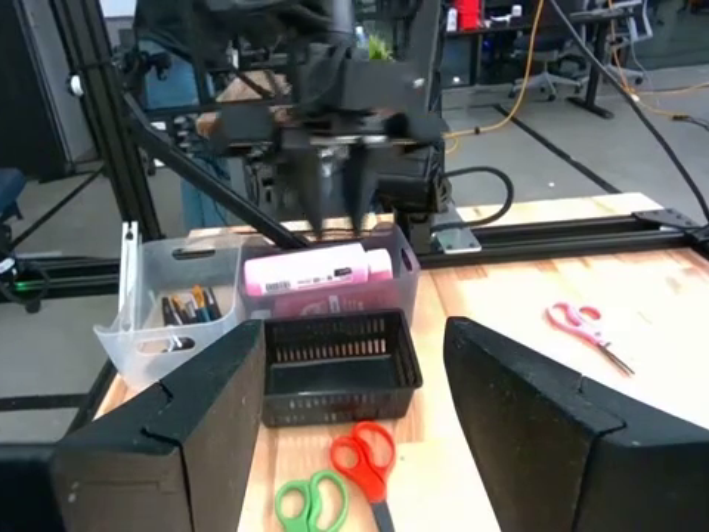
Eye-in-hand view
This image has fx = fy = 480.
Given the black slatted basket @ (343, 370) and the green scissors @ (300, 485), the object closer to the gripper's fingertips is the green scissors.
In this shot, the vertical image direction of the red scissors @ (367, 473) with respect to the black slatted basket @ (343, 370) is down.
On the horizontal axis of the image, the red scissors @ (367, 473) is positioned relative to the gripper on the right.
